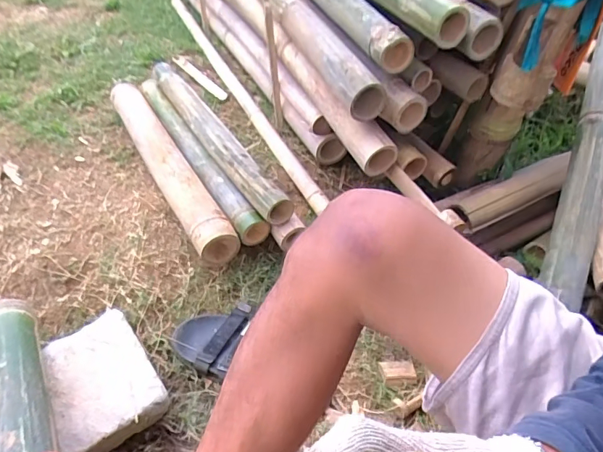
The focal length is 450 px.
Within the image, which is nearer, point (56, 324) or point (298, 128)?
point (56, 324)

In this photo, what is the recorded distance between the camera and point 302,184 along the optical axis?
3.272ft

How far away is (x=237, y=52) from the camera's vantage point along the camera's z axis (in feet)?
4.776

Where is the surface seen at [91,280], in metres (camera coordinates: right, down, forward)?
(-0.377, 0.098, 0.817)

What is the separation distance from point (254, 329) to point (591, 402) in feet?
0.908

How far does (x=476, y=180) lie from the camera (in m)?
1.000

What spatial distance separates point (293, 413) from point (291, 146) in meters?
0.803

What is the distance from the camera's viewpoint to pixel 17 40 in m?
1.544

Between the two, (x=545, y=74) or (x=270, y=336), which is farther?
(x=545, y=74)

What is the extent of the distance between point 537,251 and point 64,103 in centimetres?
124.0

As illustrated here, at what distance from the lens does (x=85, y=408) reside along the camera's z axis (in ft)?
2.076

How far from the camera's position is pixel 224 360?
74.4 cm

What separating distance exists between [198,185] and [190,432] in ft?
1.456

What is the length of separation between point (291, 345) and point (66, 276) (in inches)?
23.27

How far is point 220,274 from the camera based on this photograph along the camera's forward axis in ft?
2.788

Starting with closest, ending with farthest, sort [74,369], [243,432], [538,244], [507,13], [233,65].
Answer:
[243,432]
[74,369]
[507,13]
[538,244]
[233,65]

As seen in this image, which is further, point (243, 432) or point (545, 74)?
point (545, 74)

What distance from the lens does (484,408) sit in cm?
39.2

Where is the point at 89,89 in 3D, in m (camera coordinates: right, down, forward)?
(-0.604, -0.390, 1.297)

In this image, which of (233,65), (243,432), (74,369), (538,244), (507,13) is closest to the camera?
(243,432)

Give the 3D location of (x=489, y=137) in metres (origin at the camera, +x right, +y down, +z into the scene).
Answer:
(0.394, -0.186, 0.929)

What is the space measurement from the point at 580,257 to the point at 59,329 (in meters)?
0.877

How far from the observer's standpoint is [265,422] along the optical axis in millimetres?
402
